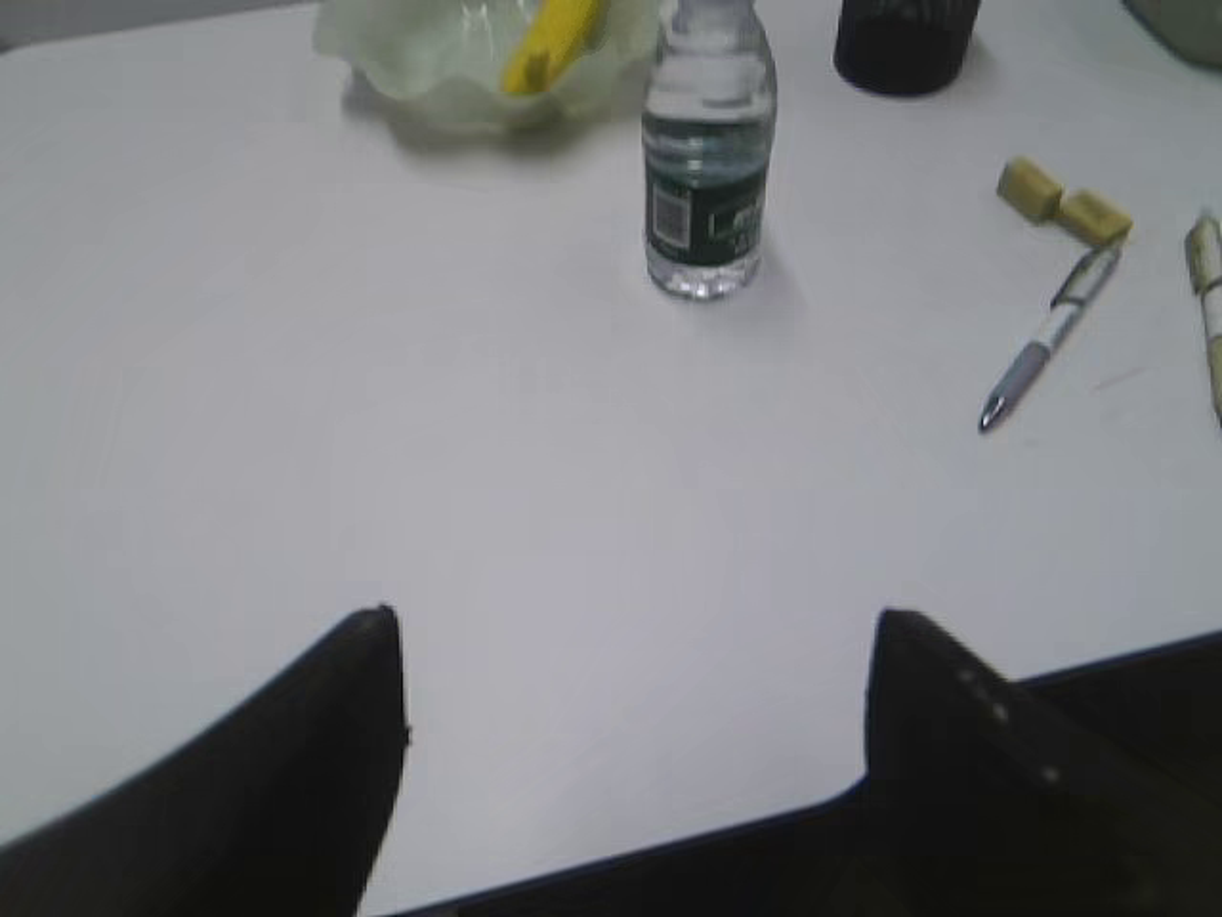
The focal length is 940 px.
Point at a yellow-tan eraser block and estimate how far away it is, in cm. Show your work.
Pixel: (1028, 190)
Edges: (1004, 169), (1056, 211)
Apparent size = sqrt((1056 - 1004)^2 + (211 - 169)^2) = 67 px
Real size ≈ 3.4 cm
Depth = focal length * real size / apparent size = 940 * 3.4 / 67 = 47.7 cm
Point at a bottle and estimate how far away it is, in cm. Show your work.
Pixel: (711, 96)
Edges: (646, 149), (770, 149)
Apparent size = 770 - 646 = 124 px
Real size ≈ 5.4 cm
Depth = focal length * real size / apparent size = 940 * 5.4 / 124 = 40.9 cm
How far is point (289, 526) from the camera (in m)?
0.403
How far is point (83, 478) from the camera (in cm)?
42.2
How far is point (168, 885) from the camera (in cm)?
6.4
